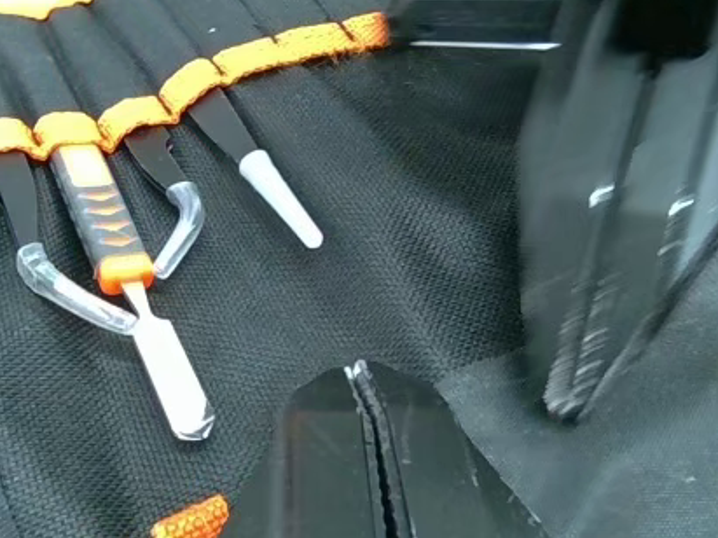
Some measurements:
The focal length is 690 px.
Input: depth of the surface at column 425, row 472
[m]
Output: 0.068 meters, roughly.
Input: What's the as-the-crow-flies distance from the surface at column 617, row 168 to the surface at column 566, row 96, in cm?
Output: Around 1.6 centimeters, point to point.
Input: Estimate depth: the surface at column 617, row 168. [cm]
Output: 10.2 centimeters or so.
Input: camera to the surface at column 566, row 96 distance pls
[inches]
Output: The surface at column 566, row 96 sits about 4.4 inches away.
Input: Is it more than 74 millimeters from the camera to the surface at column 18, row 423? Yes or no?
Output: Yes.
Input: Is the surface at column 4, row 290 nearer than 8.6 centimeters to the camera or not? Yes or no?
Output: No.
